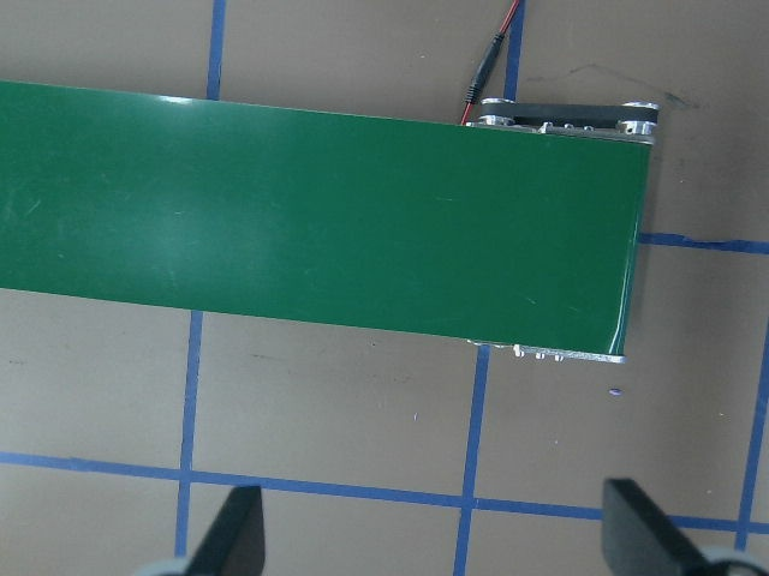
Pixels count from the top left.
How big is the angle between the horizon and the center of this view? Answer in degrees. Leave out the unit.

85

